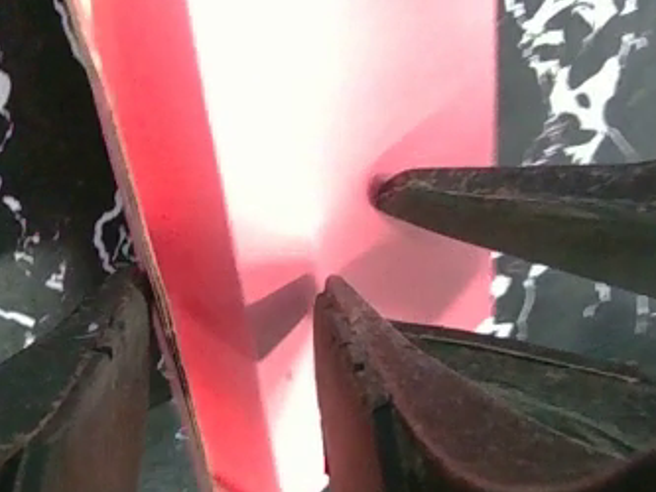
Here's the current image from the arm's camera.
Input: is pixel <99, 258> nearer to camera compared to pixel <225, 123>
Output: No.
Input: Give me the direct distance from pixel <225, 123> to pixel <156, 463>. (Unit: centimetres)
Output: 11.2
Input: Looking at this photo, what's the depth of pixel <304, 376>, in centimetres?
Output: 16.2
Input: Say how far pixel <304, 376> is from pixel <99, 258>. (Unit: centimetres)
Output: 4.7
Input: Depth-wise, which is further back, pixel <156, 463> or pixel <469, 103>?
Output: pixel <156, 463>
